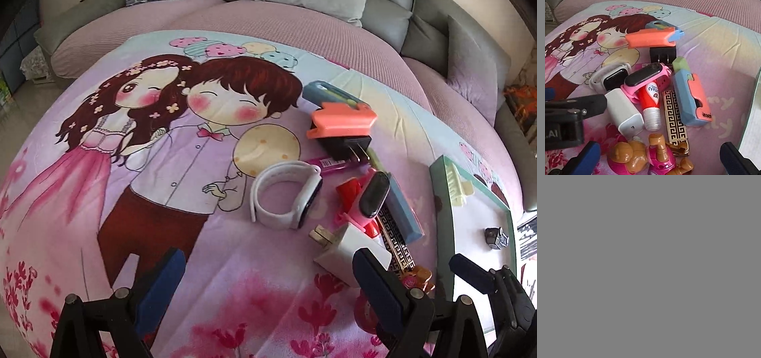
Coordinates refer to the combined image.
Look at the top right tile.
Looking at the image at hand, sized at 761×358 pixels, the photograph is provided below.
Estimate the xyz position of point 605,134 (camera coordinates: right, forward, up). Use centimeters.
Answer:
(-5.8, 16.1, -5.6)

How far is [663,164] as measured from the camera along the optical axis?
0.11 meters

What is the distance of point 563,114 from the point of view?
0.209 ft

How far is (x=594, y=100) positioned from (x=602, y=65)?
0.453 feet

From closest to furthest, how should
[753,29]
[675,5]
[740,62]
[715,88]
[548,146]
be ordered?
[548,146] < [715,88] < [740,62] < [753,29] < [675,5]

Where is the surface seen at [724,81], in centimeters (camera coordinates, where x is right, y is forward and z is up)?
(10.2, 19.1, 1.0)

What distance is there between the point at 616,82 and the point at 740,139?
0.545 feet

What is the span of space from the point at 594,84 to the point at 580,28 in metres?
0.25

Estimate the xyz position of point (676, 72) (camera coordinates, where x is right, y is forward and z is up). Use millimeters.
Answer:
(28, 176, 19)

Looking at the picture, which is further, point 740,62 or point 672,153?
point 740,62

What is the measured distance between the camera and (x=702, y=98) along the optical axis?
0.523ft

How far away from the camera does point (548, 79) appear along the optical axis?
237 mm

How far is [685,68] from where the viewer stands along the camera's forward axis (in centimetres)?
18.9

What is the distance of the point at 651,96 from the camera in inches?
6.48

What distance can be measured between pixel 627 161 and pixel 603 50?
223mm

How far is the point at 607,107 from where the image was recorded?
144mm

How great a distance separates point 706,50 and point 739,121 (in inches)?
5.22

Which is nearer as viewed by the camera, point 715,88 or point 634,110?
point 634,110

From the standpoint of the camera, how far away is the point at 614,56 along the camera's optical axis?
252 millimetres

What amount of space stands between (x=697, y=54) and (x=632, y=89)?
0.14 metres

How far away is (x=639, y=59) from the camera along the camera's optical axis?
0.24m

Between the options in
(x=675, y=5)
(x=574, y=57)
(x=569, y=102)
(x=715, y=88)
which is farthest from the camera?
(x=675, y=5)

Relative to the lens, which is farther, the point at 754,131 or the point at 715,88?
the point at 715,88
